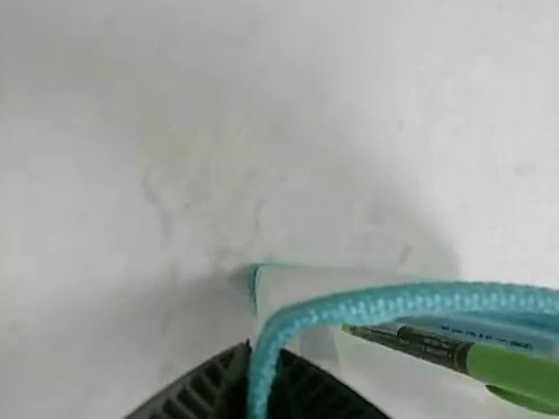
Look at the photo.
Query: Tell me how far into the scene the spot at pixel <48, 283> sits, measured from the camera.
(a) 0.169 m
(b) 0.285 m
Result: (b)
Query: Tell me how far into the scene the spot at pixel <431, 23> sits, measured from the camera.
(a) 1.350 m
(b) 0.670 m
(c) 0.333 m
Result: (c)
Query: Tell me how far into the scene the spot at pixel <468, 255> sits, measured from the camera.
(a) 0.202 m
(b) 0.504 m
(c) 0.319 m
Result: (c)
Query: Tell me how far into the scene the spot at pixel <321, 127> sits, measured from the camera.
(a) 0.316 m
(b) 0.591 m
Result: (a)
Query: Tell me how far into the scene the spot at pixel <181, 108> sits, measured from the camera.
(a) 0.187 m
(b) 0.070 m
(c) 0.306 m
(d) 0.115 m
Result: (c)
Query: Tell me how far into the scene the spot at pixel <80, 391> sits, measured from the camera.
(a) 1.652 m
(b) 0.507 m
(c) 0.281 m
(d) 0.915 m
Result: (c)
